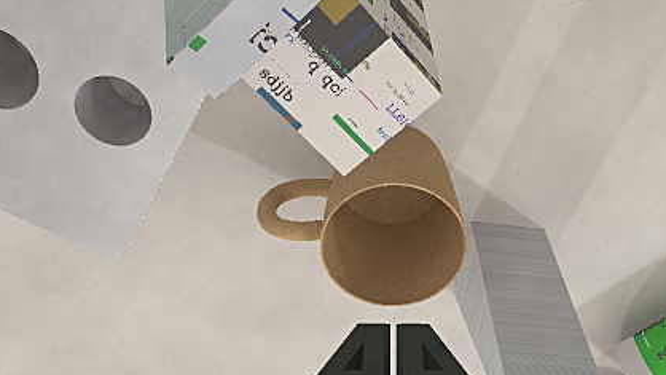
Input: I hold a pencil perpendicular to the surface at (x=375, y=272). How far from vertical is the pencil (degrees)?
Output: 88°
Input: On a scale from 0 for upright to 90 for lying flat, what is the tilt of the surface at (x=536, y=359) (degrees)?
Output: 0°
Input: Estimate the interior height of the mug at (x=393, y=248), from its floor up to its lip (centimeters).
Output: 7.4 cm
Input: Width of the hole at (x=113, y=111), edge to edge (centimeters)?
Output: 3.4 cm
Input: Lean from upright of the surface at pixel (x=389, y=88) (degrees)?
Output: 90°
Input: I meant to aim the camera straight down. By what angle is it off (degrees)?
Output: 29°
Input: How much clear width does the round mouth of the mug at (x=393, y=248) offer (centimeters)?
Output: 7.0 cm
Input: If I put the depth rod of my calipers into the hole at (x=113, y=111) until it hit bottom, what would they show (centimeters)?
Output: 4.8 cm
